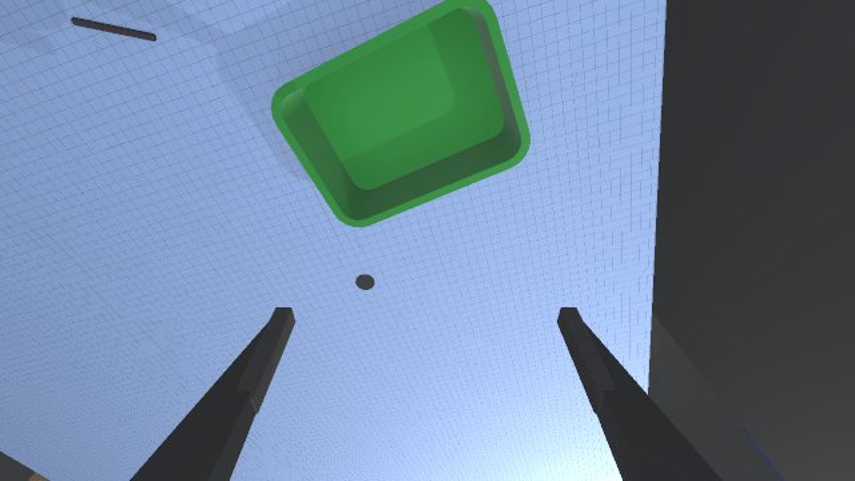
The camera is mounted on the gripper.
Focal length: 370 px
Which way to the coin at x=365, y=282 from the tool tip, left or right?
left
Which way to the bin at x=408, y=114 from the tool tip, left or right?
left
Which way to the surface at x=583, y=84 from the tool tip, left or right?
right
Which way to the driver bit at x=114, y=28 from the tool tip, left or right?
left
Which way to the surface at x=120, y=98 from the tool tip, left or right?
left
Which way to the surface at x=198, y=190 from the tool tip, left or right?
left
